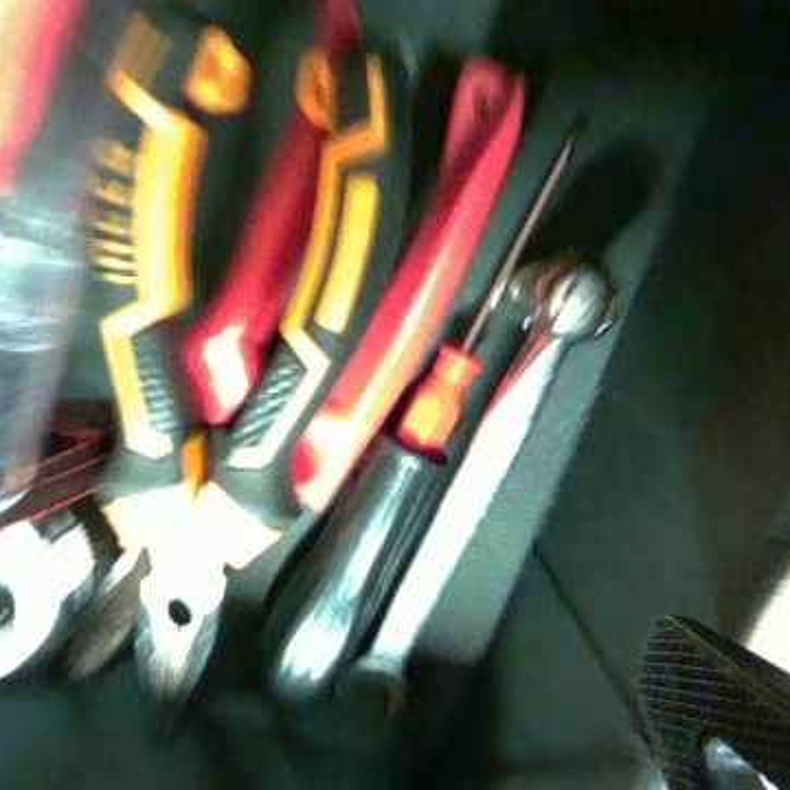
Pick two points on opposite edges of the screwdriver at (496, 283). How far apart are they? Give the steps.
Real size ≈ 7.8 cm
Edges: (414, 449), (579, 119)
Apparent size = sqrt((579 - 414)^2 + (449 - 119)^2) = 369 px
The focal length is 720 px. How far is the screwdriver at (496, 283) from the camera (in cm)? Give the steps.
Distance from the camera = focal length * real size / apparent size = 720 * 7.8 / 369 = 15.2 cm
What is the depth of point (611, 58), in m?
0.14
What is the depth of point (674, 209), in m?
0.15
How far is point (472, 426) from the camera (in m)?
0.15
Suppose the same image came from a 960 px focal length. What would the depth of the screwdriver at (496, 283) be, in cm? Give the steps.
Distance from the camera = focal length * real size / apparent size = 960 * 7.8 / 369 = 20.3 cm
